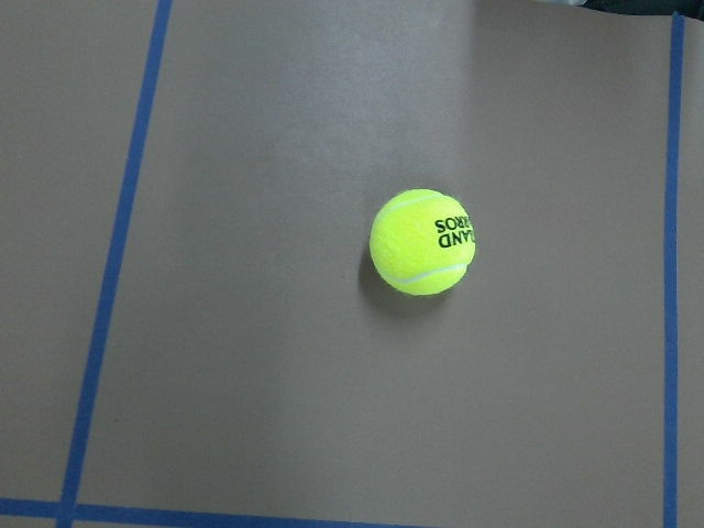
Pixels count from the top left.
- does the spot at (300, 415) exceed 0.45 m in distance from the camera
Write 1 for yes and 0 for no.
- 0
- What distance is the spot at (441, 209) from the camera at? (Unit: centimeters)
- The depth is 29.5 cm.
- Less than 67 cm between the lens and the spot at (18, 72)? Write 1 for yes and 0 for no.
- 1
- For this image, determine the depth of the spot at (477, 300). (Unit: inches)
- 13.6 in from the camera.
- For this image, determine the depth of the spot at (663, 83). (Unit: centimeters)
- About 38.2 cm.
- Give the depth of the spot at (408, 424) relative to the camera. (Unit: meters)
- I'd say 0.329 m.
